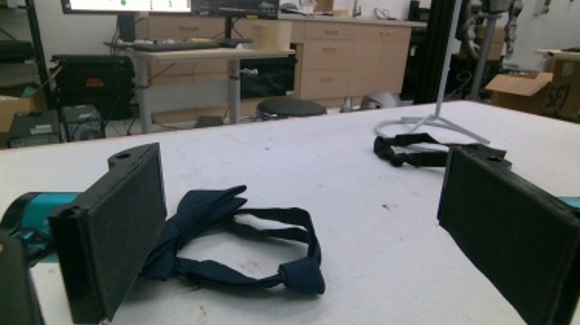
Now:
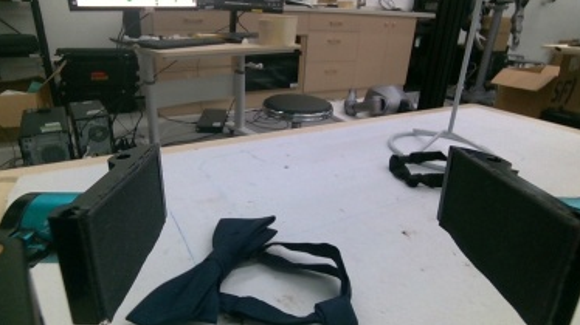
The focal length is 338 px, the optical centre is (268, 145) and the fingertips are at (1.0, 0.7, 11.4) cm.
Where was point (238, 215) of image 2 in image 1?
[208, 188]
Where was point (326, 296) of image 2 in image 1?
[292, 258]
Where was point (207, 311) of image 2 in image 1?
[158, 268]
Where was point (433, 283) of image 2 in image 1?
[411, 251]
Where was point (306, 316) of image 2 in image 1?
[268, 277]
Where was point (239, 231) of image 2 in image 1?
[206, 199]
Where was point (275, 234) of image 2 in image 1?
[244, 203]
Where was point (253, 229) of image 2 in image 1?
[220, 196]
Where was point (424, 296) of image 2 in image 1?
[400, 263]
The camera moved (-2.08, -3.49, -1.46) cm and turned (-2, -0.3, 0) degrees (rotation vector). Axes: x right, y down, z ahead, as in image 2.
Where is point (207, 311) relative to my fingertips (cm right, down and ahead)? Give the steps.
In image 1: (158, 268)
Lens distortion: small
With the camera's turn undone = (158, 268) rotated by (2, 0.3, 0) degrees = (161, 255)
Disparity in y = 255 - 311 = -56 px
Pixels from centre = 255 - 145 = 110 px
Depth = (focal length · move down - pixels from centre · move ahead) / disparity = (338 · (-3.49) - 110 · (-1.46)) / (-56) = (-1179.62 - (-160.6)) / (-56) = -1019.02 / (-56) = 18.2 cm
Right of the camera = (x - centre x) · depth / focal length = (207 - 268) · 18.2 / 338 = -3.3 cm
Down from the camera = (y - centre y) · depth / focal length = (311 - 145) · 18.2 / 338 = 8.9 cm
From the fingertips = (right, down, depth) - fingertips = (-3.3, 8.9, 18.2) - (1.0, 0.7, 11.4) = (-4.3, 8.2, 6.8) cm
Between the fingers? no
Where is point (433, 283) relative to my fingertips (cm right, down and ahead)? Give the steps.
In image 1: (411, 251)
Lens distortion: small
With the camera's turn undone = (411, 251) rotated by (2, 0.3, 0) degrees = (412, 238)
Disparity in y = 238 - 283 = -45 px
Pixels from centre = 238 - 145 = 93 px
Depth = (focal length · move down - pixels from centre · move ahead) / disparity = (338 · (-3.49) - 93 · (-1.46)) / (-45) = (-1179.62 - (-135.78)) / (-45) = -1043.84 / (-45) = 23.2 cm
Right of the camera ≈ 11.4 cm
Down from the camera ≈ 9.6 cm
From the fingertips = (right, down, depth) - fingertips = (11.4, 9.6, 23.2) - (1.0, 0.7, 11.4) = (10.4, 8.9, 11.8) cm
Between the fingers? no
